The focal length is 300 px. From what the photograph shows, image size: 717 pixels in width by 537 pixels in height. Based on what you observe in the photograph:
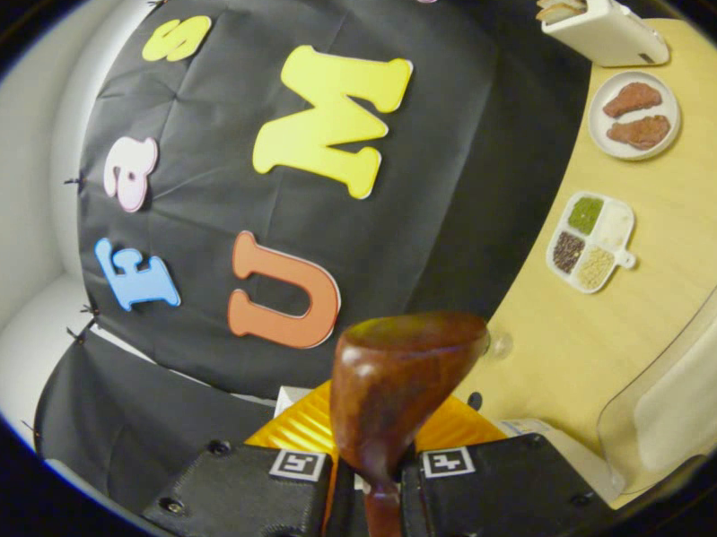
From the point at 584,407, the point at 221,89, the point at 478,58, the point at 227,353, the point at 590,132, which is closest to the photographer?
the point at 584,407

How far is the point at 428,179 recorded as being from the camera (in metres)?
0.560

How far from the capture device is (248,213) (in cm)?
62.3

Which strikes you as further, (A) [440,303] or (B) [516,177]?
(A) [440,303]

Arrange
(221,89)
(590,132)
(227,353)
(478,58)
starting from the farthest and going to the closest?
(227,353) → (221,89) → (478,58) → (590,132)

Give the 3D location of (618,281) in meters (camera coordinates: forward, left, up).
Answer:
(0.290, -0.377, -0.028)

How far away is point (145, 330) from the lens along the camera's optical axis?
0.710 m

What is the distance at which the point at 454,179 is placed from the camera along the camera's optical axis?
21.63 inches

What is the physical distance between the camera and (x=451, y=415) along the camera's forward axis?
0.301 ft

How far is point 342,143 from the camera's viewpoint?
55.4cm

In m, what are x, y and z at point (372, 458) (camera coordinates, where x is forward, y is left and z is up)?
(0.065, -0.003, -0.061)

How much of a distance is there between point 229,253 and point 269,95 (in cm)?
43.8

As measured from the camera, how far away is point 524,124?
18.58 inches

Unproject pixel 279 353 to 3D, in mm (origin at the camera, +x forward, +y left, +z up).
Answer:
(710, 209, -255)

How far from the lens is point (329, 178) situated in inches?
23.12

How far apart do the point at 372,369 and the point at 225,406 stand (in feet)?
2.905

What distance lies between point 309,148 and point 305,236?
0.221 metres

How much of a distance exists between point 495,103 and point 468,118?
80 millimetres

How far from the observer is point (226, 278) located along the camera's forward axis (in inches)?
26.80

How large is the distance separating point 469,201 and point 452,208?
0.042 meters

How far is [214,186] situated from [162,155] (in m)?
0.210

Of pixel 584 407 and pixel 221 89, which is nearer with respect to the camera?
pixel 584 407
